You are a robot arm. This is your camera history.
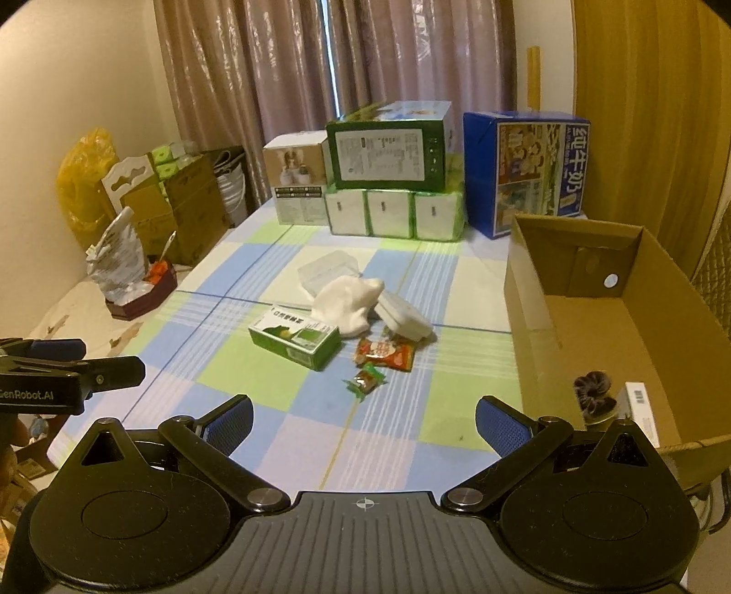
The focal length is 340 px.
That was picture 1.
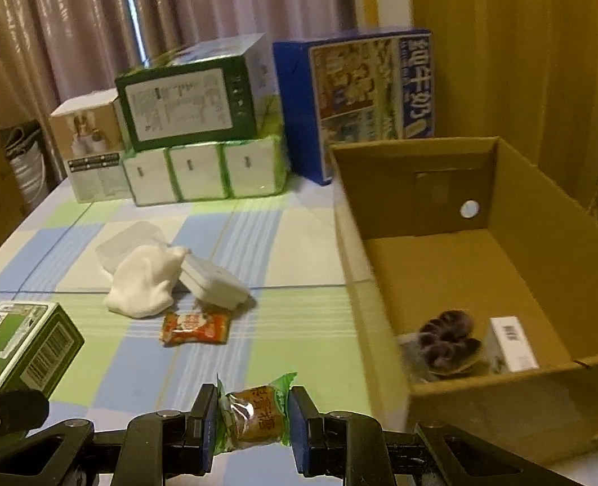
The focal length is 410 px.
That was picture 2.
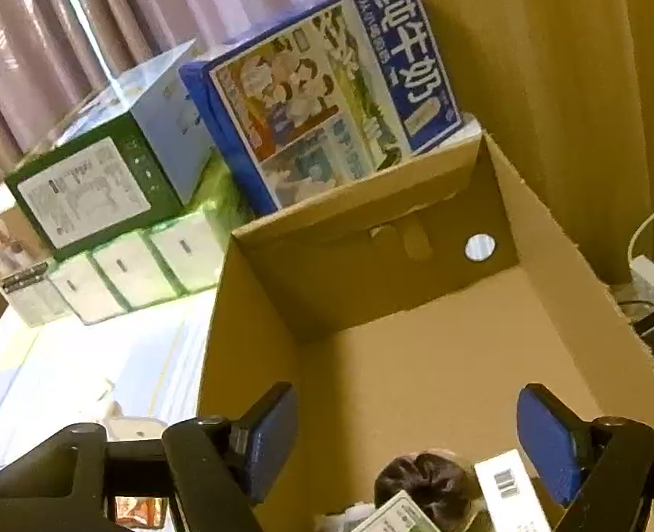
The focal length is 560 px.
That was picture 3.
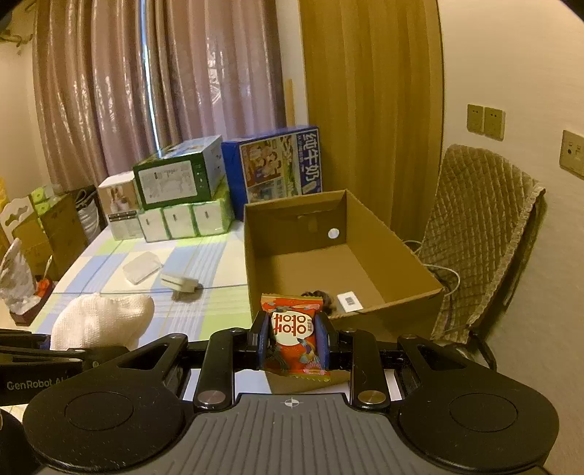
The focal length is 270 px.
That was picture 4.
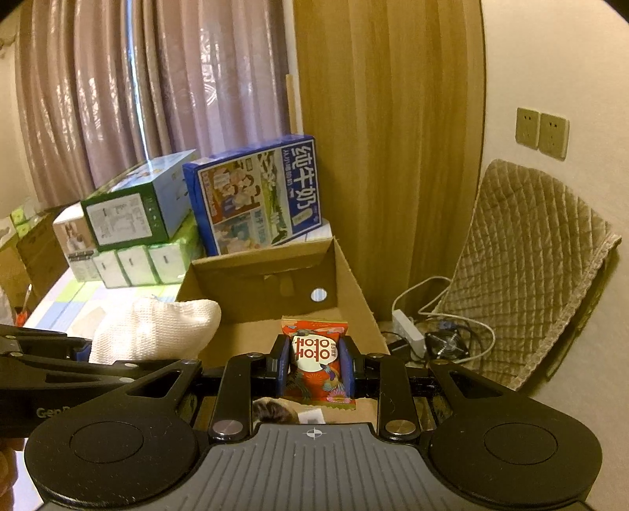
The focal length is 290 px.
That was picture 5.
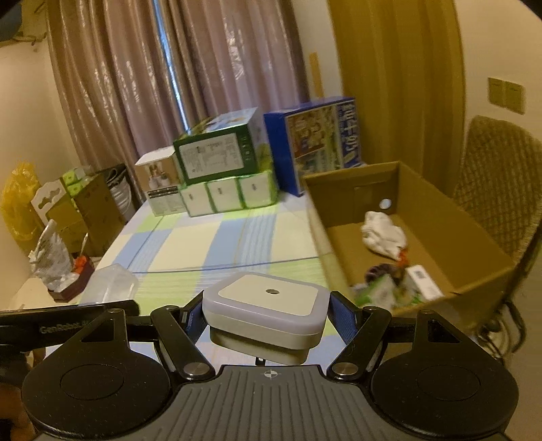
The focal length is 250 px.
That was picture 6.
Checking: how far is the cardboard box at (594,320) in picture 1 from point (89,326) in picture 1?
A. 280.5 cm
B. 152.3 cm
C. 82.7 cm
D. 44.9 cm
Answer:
B.
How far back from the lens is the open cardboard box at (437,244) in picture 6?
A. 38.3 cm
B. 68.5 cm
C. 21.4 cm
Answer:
A.
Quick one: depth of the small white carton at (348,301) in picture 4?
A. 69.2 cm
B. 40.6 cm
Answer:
B.
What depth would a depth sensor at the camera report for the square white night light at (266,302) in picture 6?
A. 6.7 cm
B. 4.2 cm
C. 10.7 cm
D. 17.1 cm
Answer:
C.
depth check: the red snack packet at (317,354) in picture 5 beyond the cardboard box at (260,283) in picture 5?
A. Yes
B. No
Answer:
B.
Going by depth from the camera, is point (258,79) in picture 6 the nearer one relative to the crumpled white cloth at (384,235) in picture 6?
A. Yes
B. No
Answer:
B.
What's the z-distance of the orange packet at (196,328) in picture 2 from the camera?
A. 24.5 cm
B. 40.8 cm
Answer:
B.
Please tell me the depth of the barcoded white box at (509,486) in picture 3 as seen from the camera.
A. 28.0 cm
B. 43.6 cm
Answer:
A.
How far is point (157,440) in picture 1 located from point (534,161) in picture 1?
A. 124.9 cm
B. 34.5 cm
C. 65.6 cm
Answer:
C.
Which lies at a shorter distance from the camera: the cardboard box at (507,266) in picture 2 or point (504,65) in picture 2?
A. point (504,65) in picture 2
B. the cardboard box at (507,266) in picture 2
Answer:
B.
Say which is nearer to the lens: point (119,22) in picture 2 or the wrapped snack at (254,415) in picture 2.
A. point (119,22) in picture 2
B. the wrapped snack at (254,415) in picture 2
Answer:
B.
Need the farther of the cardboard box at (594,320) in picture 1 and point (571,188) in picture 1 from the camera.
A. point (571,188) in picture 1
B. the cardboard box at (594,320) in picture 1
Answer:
A.
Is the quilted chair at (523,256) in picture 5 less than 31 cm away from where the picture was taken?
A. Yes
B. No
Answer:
B.
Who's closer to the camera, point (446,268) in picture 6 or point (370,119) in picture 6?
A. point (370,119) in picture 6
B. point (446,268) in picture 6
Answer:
B.
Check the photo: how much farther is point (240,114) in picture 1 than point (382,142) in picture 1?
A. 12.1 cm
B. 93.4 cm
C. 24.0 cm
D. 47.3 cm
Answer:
B.
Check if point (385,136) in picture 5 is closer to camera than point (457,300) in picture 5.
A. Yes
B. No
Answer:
A.
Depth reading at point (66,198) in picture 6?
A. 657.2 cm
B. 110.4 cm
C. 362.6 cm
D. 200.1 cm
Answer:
B.
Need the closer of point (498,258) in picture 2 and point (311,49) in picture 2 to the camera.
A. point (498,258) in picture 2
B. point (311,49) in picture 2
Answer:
A.
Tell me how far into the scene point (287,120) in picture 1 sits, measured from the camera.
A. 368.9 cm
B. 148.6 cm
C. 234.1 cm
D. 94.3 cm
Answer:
B.
